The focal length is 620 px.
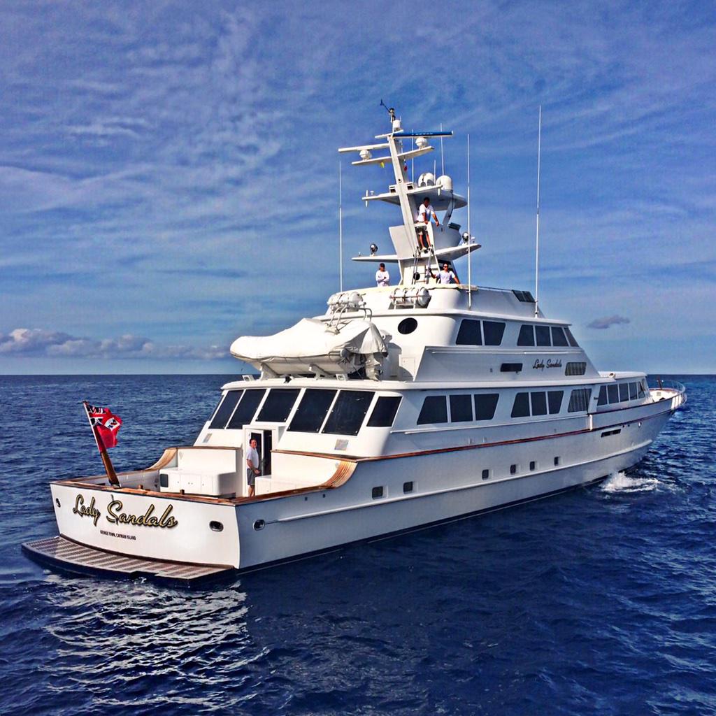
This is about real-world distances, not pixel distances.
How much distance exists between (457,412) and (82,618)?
891 centimetres

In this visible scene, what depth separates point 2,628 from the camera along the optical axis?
9570 millimetres

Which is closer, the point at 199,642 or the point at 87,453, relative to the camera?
the point at 199,642

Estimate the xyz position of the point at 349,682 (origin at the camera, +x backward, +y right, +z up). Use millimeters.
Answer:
(-8117, -105, -4230)

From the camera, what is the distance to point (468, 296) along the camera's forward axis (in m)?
16.2

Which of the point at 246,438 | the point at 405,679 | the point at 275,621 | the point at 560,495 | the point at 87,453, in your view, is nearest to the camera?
the point at 405,679

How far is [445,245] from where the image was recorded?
19172 mm

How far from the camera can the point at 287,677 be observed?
8234 mm

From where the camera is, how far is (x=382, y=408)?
13.6 metres

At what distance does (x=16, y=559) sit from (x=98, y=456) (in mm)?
16233

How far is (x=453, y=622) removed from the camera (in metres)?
9.88

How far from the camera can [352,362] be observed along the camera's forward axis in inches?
553

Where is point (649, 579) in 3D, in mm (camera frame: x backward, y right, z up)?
(-11930, 5575, -4236)

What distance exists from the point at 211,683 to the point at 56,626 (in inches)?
123

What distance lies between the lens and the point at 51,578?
11.5 m

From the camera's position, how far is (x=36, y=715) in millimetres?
7398

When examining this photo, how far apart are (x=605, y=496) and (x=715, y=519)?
2880 millimetres

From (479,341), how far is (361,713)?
406 inches

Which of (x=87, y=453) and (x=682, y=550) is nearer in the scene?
(x=682, y=550)

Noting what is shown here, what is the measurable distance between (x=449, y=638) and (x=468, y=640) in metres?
0.28

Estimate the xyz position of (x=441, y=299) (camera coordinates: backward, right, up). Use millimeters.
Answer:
(-15750, 2112, 1476)

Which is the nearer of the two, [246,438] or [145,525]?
[145,525]

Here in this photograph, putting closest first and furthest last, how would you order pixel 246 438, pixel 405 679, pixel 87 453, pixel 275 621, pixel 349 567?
pixel 405 679 < pixel 275 621 < pixel 349 567 < pixel 246 438 < pixel 87 453
